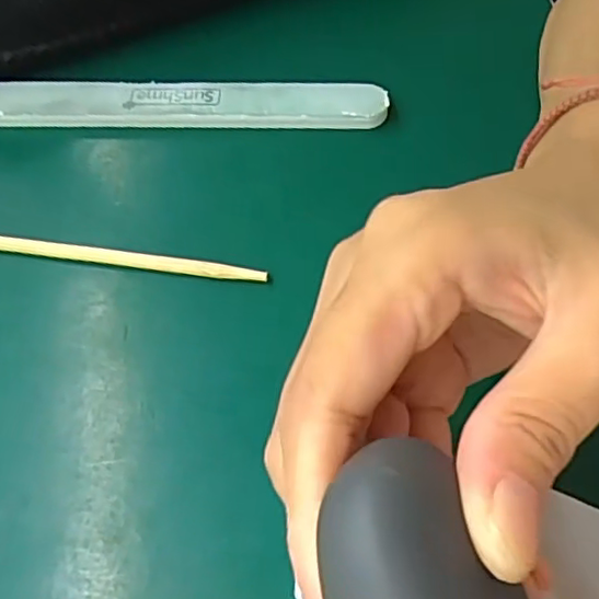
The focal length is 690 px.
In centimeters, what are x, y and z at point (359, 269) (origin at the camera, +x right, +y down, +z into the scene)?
(1.3, -0.6, 14.2)

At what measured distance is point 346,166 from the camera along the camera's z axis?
27.3 cm

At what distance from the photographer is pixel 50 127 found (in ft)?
0.95

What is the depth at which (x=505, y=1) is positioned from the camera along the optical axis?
32.2 centimetres

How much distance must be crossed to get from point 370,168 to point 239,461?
127 mm

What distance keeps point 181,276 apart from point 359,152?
8.8 cm

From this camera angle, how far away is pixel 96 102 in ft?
0.94

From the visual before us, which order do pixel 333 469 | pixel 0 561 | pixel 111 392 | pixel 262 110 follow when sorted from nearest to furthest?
pixel 333 469 → pixel 0 561 → pixel 111 392 → pixel 262 110

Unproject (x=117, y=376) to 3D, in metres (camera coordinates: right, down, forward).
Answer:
(-0.061, 0.025, 0.236)

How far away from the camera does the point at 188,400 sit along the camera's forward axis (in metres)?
0.23

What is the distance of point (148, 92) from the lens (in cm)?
28.5

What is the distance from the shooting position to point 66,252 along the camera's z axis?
25.7 cm

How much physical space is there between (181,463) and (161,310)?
5.6 centimetres

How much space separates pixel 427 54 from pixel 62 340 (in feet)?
0.66

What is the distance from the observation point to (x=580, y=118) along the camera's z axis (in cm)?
19.5

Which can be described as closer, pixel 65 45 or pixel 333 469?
pixel 333 469

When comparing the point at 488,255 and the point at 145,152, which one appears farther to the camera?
the point at 145,152

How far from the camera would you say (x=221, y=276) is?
24.9 cm

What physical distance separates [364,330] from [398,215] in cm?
2.6

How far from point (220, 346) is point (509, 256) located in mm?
125

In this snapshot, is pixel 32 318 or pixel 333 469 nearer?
pixel 333 469

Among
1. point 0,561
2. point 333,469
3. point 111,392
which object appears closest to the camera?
point 333,469

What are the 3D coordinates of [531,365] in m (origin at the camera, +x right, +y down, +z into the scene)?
(0.047, 0.013, 0.137)
